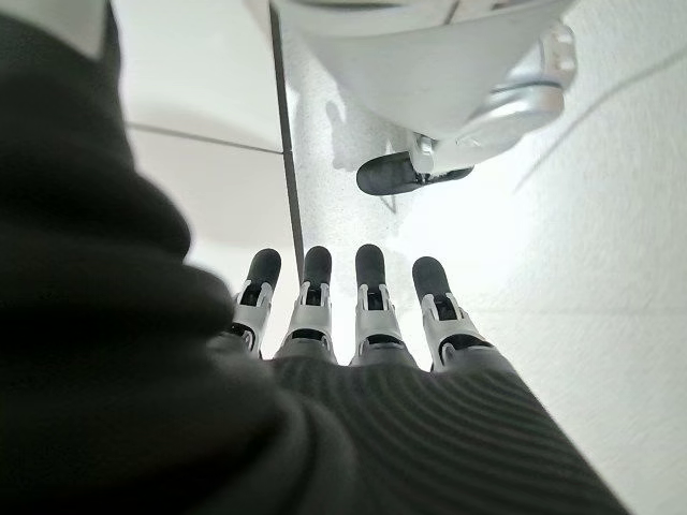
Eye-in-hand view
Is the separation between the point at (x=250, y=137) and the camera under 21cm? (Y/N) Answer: N
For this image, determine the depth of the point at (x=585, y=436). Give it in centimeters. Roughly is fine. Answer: 53cm.
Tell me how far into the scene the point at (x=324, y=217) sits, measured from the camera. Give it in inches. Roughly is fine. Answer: 23in from the camera.
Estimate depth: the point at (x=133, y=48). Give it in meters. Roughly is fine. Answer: The depth is 0.25m.
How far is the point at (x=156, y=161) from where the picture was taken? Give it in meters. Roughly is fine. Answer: Looks like 0.28m.
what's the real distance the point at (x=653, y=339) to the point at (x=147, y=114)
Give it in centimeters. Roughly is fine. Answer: 74cm or so.
